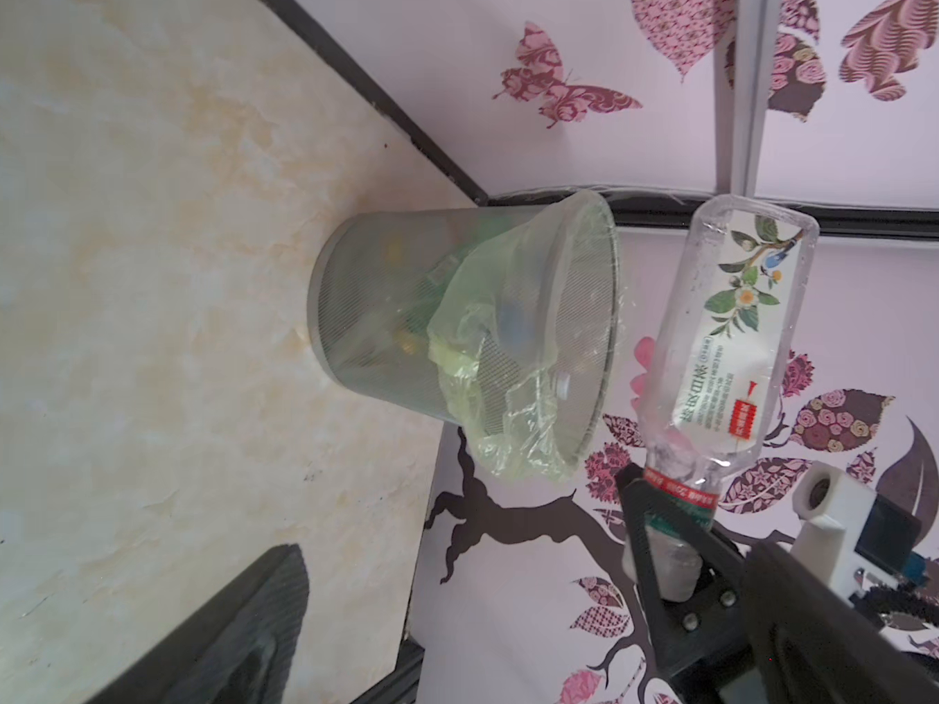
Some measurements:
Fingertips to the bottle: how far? 192 mm
